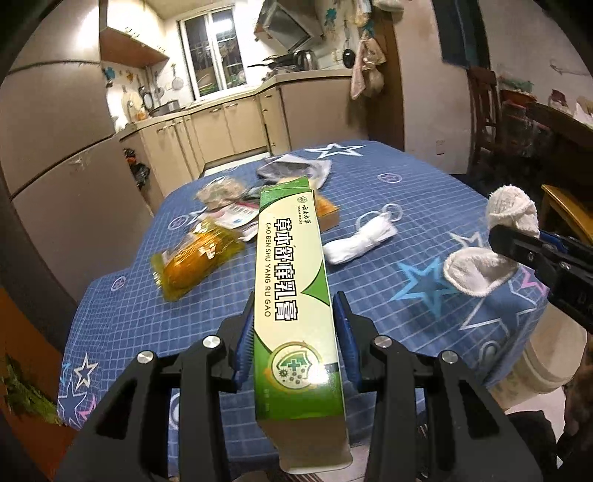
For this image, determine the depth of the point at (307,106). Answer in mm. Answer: The point at (307,106) sits about 1105 millimetres away.
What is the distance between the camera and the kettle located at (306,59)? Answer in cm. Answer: Its depth is about 117.7 centimetres.
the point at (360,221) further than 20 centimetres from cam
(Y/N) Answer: Y
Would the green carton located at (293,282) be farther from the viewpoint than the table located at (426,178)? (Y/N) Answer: N
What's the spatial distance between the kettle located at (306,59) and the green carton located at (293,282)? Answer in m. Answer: Roughly 1.679 metres.
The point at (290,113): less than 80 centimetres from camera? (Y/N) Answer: N
